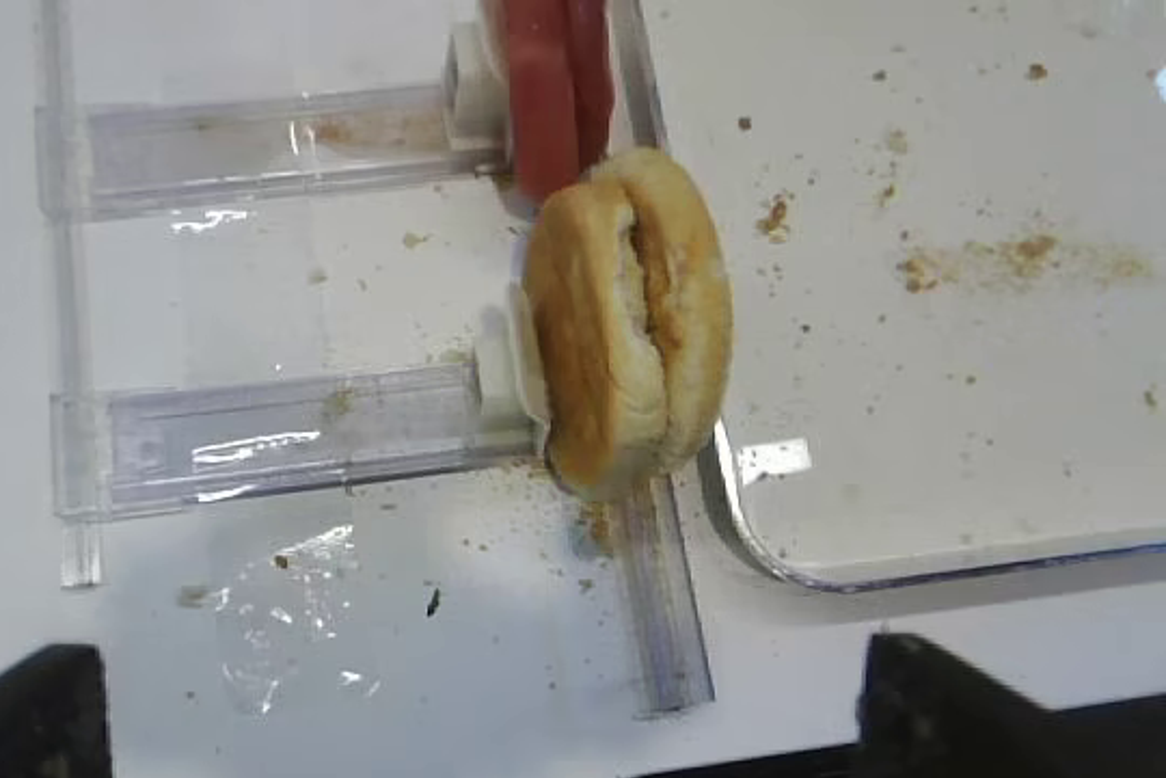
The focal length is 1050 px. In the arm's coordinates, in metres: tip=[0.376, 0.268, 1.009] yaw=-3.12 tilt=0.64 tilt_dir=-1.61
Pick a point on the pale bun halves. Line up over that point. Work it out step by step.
Pale bun halves: pixel (629, 344)
Going straight down, the gripper lands at: (446, 739)
Error right in the picture ~ 0.043 m
Error up in the picture ~ 0.091 m
Picture right, in the arm's axes = (cos(yaw), sin(yaw)) = (cos(-3.12), sin(-3.12)) = (-1.000, -0.022)
Picture up, in the arm's axes = (-sin(yaw), cos(yaw)) = (0.022, -1.000)
Move = error right * picture right + error up * picture up = 0.043 * (-1.000, -0.022) + 0.091 * (0.022, -1.000) = (-0.041, -0.092) m
Goal = tip + move = (0.376, 0.268) + (-0.041, -0.092) = (0.335, 0.176) m
Distance to move = sqrt((-0.041)**2 + (-0.092)**2) = 0.101 m
Lined up already (within 0.02 m)? 0.101 >= 0.02, so no
